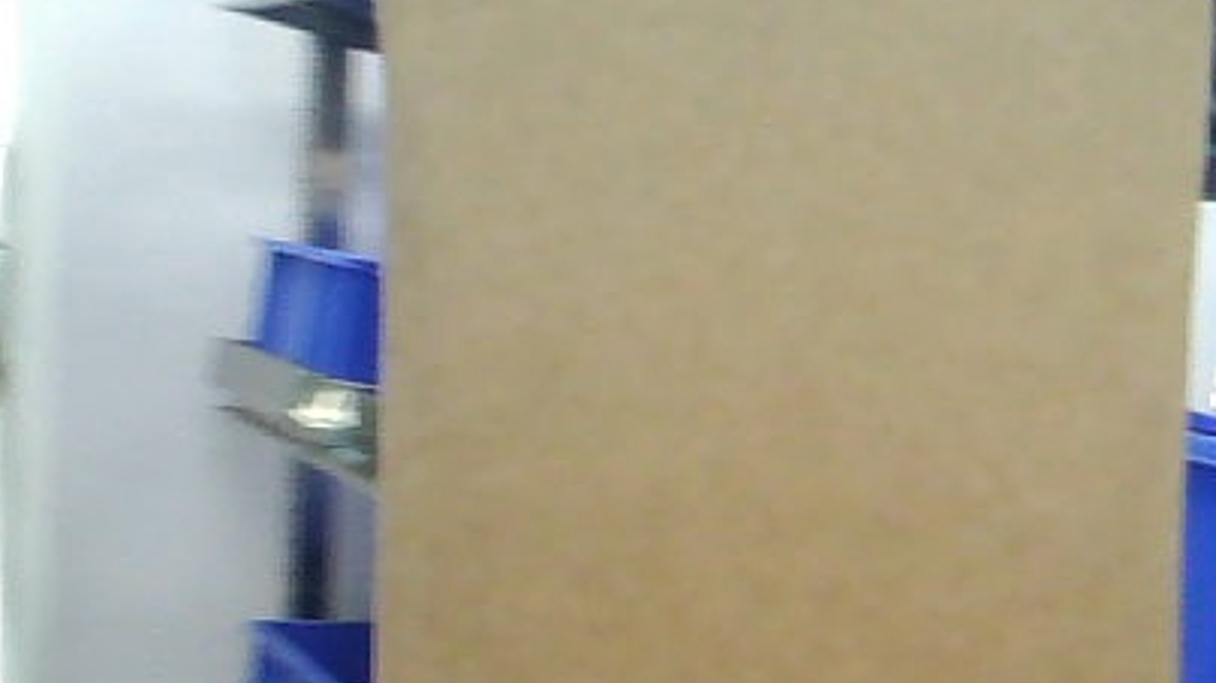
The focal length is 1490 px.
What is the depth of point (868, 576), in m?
0.08
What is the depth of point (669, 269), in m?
0.08
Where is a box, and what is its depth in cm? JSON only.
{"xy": [793, 612], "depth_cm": 8.4}
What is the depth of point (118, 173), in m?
1.98
